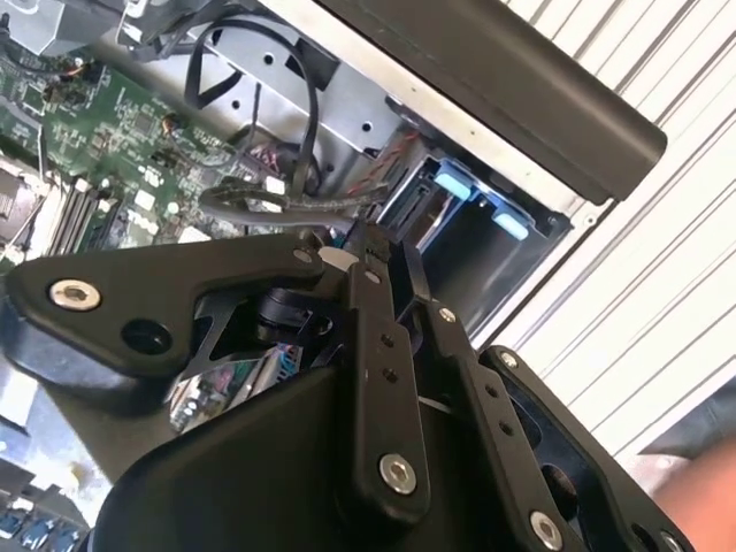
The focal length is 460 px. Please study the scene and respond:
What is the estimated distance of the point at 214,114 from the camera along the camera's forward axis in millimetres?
332

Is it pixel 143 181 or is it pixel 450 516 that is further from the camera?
pixel 143 181

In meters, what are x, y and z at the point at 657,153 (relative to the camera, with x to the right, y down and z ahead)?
(0.111, -0.047, 0.172)

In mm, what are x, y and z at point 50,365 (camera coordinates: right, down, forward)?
(-45, 13, 64)

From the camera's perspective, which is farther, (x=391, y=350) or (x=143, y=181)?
(x=143, y=181)

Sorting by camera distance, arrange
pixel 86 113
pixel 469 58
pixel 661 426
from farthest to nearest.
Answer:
pixel 661 426
pixel 86 113
pixel 469 58

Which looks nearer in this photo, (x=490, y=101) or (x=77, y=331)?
(x=77, y=331)

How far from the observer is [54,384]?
6.5 centimetres

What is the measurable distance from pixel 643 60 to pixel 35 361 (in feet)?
1.24

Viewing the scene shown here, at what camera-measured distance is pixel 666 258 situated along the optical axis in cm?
36.5

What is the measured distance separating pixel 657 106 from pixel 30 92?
44.9cm

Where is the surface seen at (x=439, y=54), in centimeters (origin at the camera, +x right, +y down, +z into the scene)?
(2.6, -8.0, 16.3)

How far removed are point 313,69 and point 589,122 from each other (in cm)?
13.7

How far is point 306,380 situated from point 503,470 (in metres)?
0.04

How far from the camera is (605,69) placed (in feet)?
1.03

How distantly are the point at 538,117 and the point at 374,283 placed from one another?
10.2 centimetres

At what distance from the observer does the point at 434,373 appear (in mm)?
107

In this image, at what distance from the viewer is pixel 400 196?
8.10 inches

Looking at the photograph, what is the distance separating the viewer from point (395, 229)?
0.21 m

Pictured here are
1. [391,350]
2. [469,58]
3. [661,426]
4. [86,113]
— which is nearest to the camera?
[391,350]

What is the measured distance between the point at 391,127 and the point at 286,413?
198 mm

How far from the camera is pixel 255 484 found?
0.200 feet

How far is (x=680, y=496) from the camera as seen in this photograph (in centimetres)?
56.8
